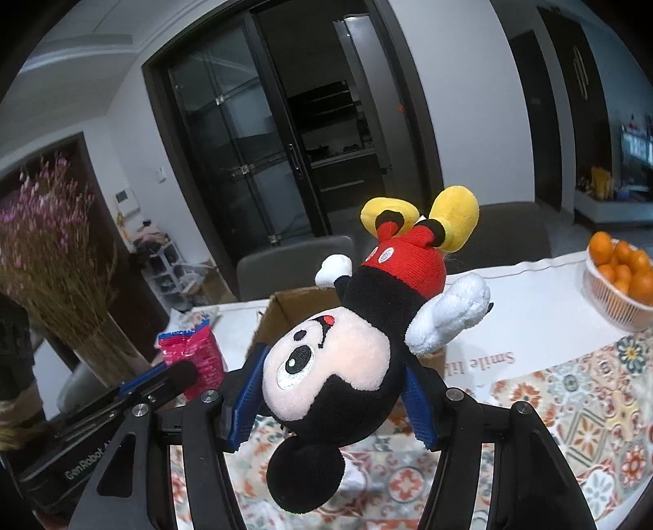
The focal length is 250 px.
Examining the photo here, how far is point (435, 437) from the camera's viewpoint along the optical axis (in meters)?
0.063

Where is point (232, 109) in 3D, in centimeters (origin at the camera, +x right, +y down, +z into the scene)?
(-58.3, -102.6, 116.7)

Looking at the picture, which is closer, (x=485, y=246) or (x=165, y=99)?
(x=485, y=246)

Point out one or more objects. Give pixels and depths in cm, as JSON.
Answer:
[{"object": "box", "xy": [282, 306], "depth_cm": 40.0}, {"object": "Mickey Mouse plush", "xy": [351, 326], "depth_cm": 10.4}, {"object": "packet", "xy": [196, 355], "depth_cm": 13.8}, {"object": "white cloth", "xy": [531, 310], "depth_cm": 36.9}]

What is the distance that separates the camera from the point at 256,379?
96mm

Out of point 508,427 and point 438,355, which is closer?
point 508,427

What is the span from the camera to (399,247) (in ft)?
0.390

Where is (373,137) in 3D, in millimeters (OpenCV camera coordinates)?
(255, -844, 1297)

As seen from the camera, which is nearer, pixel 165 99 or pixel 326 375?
pixel 326 375

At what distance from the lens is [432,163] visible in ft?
3.618

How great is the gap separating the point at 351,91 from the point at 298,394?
346.5 cm

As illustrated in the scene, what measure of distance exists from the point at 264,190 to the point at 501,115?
1457mm

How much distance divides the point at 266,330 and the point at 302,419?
272 millimetres

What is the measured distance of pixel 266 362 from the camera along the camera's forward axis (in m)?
0.103

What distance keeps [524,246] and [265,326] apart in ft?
2.116

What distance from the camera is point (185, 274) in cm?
161.5

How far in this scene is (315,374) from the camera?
0.090 metres

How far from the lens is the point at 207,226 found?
1583 mm
